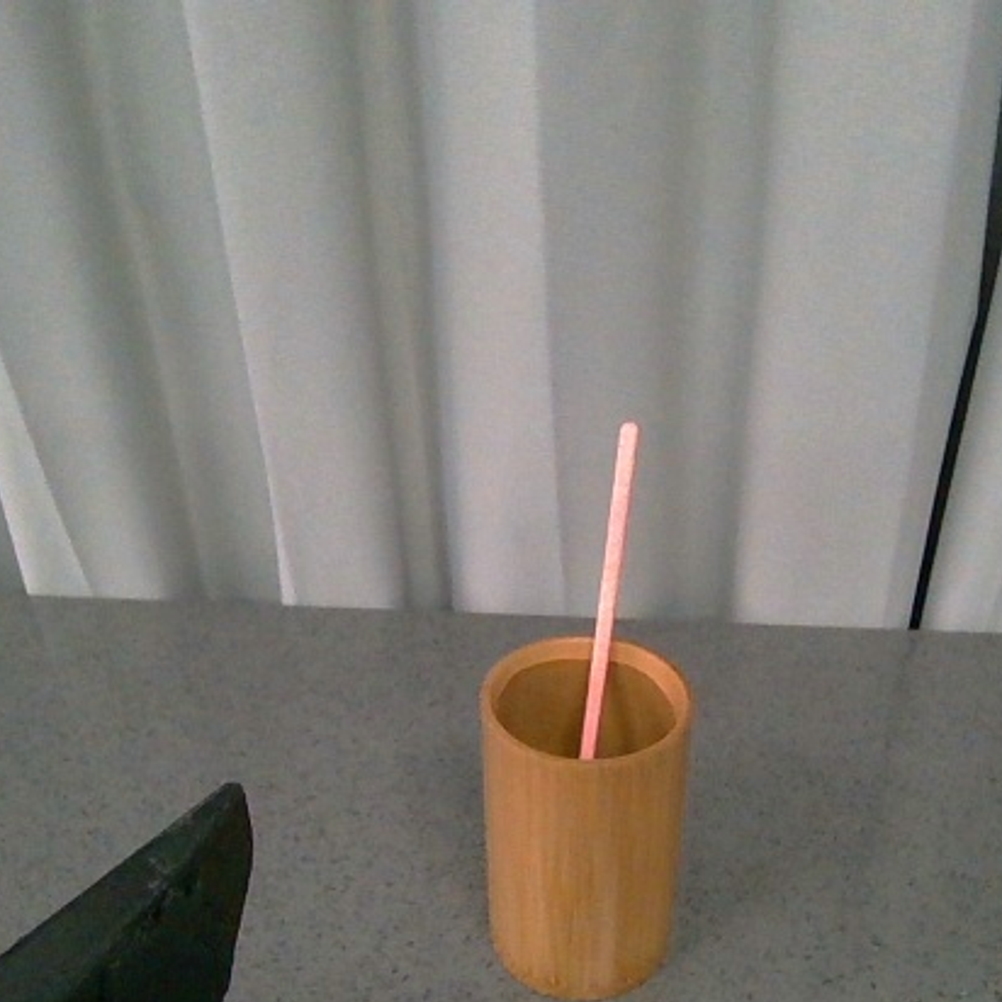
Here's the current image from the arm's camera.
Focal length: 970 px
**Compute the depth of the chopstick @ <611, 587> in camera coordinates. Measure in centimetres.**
39.6 cm

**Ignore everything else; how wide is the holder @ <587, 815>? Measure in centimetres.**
7.5 cm

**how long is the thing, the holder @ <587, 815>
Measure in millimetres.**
149 mm

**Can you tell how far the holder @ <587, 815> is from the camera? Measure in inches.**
13.7 in

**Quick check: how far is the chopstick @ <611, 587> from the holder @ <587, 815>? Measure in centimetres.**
9.6 cm

